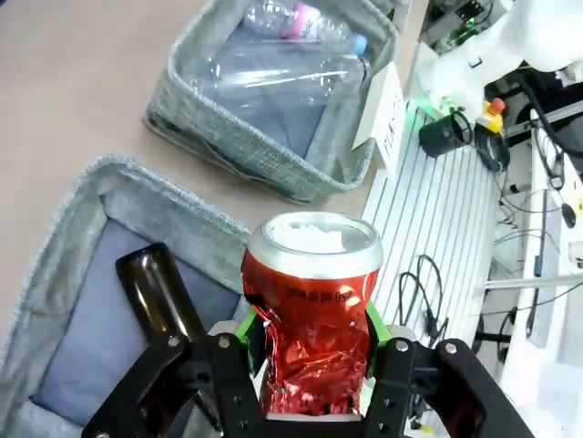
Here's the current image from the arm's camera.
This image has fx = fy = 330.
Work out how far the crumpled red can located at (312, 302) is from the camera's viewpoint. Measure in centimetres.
11.0
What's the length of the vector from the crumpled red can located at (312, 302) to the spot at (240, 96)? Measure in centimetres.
32.1
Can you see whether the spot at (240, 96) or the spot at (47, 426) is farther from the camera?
spot at (240, 96)
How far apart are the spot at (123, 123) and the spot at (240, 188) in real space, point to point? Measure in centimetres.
15.1
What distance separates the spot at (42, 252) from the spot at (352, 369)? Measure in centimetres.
21.0
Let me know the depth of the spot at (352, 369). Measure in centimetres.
11.6
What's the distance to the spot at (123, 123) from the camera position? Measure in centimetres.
31.7
